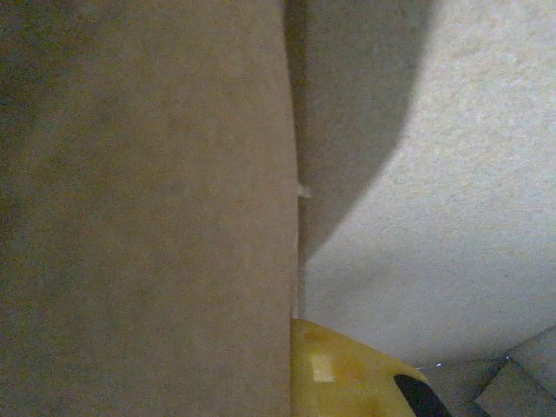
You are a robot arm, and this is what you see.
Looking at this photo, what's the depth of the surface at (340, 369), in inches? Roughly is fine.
about 3 inches
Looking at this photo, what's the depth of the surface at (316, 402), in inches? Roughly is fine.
about 2 inches
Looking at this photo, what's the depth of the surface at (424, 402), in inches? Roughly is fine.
about 2 inches
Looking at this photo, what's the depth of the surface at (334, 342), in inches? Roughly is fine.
about 3 inches
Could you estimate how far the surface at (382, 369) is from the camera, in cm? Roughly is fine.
about 6 centimeters
